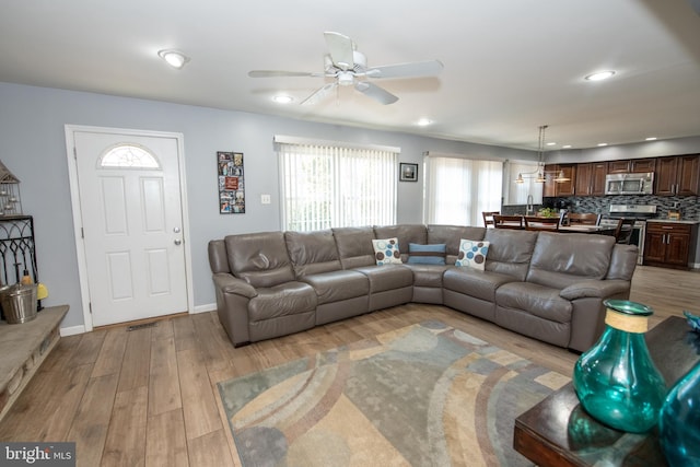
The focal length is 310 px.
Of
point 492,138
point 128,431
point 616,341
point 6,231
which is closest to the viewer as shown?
point 616,341

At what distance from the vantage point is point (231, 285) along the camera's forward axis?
9.34ft

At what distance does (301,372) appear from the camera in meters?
2.44

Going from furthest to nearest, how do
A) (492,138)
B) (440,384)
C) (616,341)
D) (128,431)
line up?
1. (492,138)
2. (440,384)
3. (128,431)
4. (616,341)

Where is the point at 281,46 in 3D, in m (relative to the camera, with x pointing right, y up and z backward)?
(-0.48, 1.32, -2.21)

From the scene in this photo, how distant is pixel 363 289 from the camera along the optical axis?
356 cm

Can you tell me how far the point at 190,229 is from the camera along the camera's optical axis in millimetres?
3676

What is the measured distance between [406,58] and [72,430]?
10.9 ft

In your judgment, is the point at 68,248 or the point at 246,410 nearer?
the point at 246,410

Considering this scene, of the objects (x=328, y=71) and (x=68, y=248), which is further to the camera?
(x=68, y=248)

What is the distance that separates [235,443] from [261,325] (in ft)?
4.04

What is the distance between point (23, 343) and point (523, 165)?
834cm

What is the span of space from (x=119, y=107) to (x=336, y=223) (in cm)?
287

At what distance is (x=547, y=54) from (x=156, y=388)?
12.5ft

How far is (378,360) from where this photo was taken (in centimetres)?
261

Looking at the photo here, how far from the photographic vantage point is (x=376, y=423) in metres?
1.89

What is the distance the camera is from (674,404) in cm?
82

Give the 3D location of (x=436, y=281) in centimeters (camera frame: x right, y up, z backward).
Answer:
(109, -60, -389)

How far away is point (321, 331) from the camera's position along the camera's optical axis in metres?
3.21

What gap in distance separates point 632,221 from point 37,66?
6967mm

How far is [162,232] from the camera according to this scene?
140 inches

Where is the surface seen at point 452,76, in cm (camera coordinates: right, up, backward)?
(91, 140, -277)

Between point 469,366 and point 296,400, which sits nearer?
point 296,400
